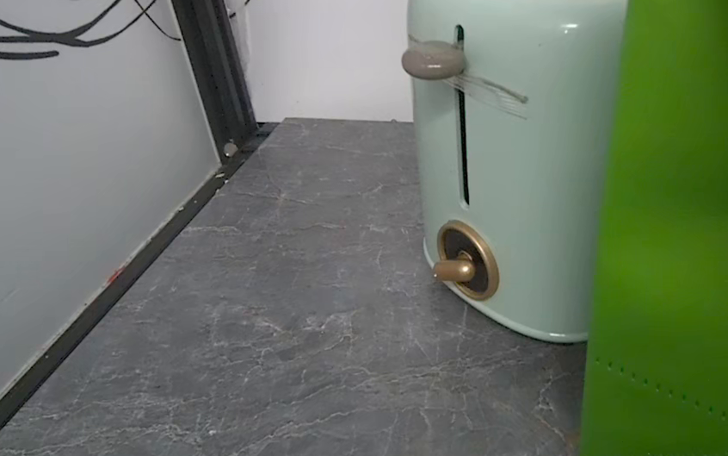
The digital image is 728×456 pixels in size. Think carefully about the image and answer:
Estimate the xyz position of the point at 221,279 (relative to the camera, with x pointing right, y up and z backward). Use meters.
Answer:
(-0.078, -0.027, -0.377)

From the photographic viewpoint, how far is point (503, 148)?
22.9 centimetres

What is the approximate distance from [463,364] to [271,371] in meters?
0.095

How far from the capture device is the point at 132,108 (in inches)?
19.21

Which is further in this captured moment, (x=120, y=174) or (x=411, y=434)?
(x=120, y=174)

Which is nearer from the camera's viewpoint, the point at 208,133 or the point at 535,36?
the point at 535,36

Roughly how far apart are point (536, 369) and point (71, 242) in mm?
322

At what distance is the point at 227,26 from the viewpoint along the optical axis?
543mm

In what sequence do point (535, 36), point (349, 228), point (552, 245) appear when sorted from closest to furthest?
1. point (535, 36)
2. point (552, 245)
3. point (349, 228)

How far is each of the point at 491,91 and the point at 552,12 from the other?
1.47 inches

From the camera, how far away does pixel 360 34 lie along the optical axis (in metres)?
0.531

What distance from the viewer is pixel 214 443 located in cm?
28.7

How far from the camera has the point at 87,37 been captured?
1.456ft

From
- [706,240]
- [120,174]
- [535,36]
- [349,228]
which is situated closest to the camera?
[706,240]

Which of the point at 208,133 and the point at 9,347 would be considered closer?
the point at 9,347

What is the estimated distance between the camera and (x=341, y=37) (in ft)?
1.771

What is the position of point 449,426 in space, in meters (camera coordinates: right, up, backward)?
(0.041, -0.083, -0.266)

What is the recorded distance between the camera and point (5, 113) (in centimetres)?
39.5

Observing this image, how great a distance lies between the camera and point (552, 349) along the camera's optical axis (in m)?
0.285

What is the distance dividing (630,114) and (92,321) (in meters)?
0.393

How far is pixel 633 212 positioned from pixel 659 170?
0.014m

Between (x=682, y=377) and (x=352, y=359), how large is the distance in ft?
0.568

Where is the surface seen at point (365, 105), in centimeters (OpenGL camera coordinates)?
(0.6, 11.1, -56.4)
